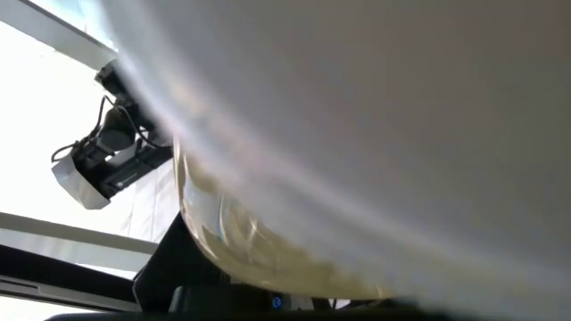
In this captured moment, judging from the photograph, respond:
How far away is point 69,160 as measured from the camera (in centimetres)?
53.6

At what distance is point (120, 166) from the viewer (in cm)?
55.1

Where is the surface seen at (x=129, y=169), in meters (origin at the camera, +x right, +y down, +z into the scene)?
(-0.298, 0.020, 0.559)

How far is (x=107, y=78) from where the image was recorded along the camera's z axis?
17.97 inches

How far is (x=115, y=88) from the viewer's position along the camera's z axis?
1.529 ft

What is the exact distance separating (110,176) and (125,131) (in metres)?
0.118

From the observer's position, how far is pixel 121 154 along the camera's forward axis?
21.29 inches

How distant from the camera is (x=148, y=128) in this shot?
0.516 meters

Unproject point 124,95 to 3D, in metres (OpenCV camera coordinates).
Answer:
(-0.262, -0.105, 0.475)

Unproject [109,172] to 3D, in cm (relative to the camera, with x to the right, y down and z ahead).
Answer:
(-33.6, 2.5, 55.6)

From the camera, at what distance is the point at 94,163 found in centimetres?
54.2

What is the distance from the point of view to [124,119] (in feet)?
1.616

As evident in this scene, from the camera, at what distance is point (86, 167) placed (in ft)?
1.777
